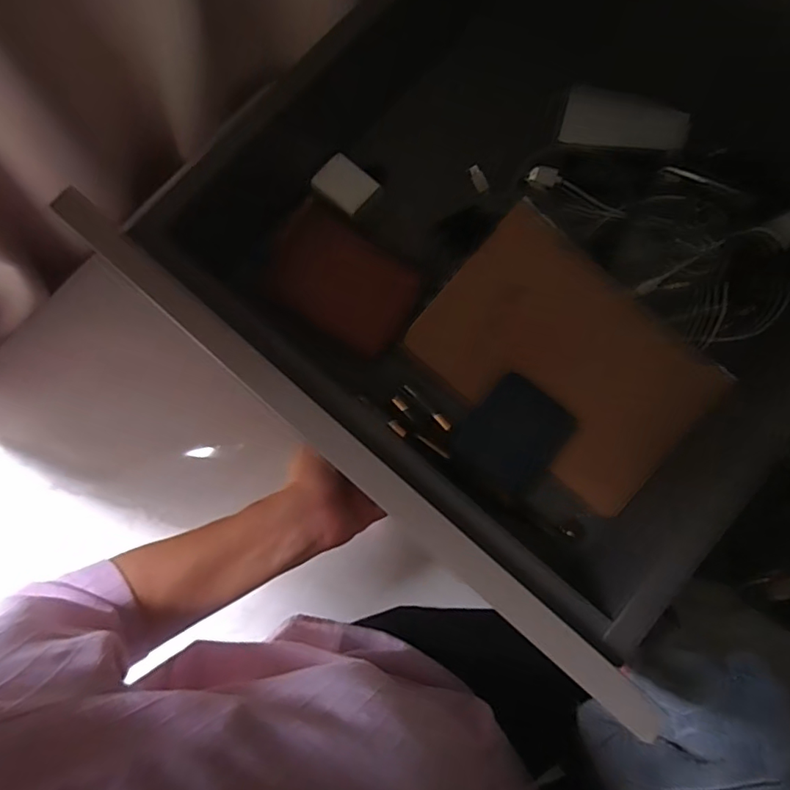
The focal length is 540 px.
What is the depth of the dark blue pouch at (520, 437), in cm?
39.6
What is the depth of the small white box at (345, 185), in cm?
42.6
